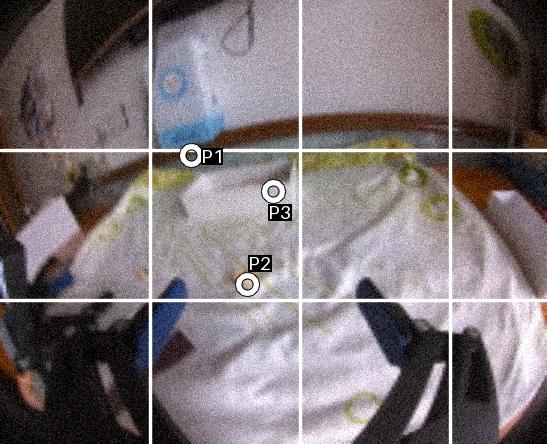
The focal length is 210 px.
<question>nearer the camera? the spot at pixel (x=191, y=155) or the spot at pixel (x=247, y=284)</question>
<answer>the spot at pixel (x=247, y=284)</answer>
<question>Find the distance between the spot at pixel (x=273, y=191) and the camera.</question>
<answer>approximately 295 millimetres</answer>
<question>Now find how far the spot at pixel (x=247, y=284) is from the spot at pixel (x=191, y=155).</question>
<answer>approximately 408 millimetres</answer>
